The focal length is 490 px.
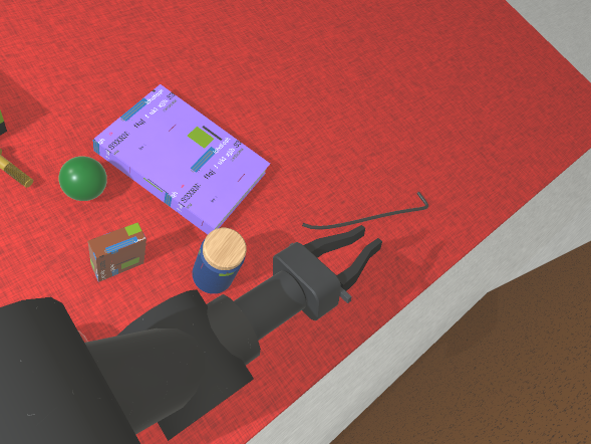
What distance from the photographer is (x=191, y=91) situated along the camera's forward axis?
0.897 m

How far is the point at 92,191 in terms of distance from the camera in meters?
0.706

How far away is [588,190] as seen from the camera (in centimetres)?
240.8

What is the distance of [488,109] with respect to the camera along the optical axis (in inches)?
44.50

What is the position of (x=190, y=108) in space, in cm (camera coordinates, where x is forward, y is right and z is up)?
(84.0, -18.2, 19.5)

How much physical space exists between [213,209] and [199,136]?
0.457ft

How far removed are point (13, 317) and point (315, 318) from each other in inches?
13.82

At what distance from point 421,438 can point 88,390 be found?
878 mm

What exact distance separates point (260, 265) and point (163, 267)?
0.151m

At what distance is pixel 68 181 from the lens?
69.0 centimetres

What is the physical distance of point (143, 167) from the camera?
764 millimetres

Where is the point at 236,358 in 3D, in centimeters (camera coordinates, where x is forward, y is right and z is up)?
(50.0, -6.0, -13.8)

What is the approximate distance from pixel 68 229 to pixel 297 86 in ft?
1.689

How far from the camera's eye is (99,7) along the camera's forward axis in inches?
36.20

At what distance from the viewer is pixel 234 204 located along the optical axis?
784mm

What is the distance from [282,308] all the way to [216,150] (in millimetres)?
370

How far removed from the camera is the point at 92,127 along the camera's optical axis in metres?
0.803

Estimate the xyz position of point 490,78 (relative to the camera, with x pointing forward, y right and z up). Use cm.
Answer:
(118.5, 46.5, 34.2)
